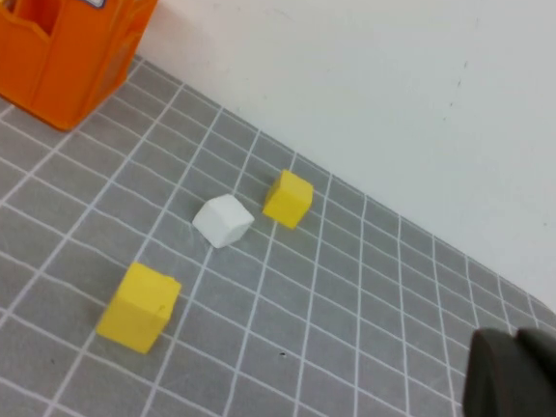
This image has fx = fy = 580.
How far back from the lens is the holder at pixel (59, 47) in millimeters? Number only.

439

Does the camera see point (358, 114) at a greater distance than point (18, 316)?

Yep.

Please tell me the depth of point (492, 208) as seen from the camera. I need it in millimeters. Number only.

658

In this image, is point (72, 74) over 200 mm away from the camera?

Yep.

distance camera point (467, 117)
I need it in millimeters. Number only.

611

How far is point (524, 2) from me, looking through this camera in millimeters? Number only.

551

How far into the scene is point (319, 212), counting from the camera in millimeters? Number only.

590

